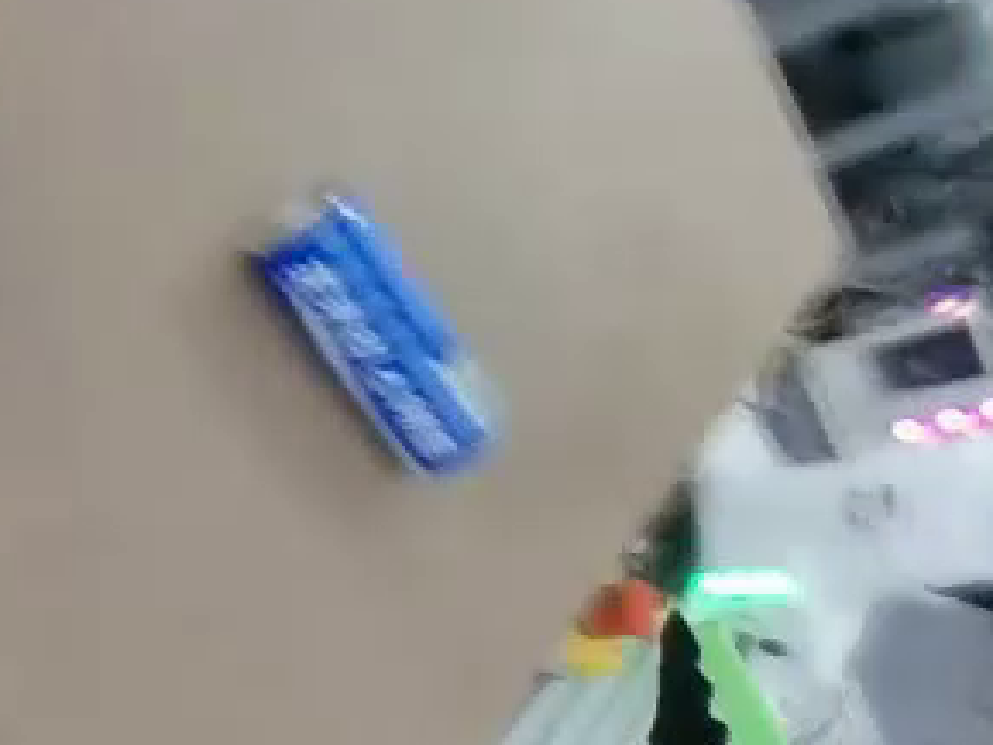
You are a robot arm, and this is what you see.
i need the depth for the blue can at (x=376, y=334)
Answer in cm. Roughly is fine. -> It's about 55 centimetres away.
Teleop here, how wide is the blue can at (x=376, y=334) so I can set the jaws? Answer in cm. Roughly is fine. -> About 5 centimetres across.
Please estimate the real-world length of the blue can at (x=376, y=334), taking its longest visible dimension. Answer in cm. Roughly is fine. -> Around 13 centimetres, longest side.
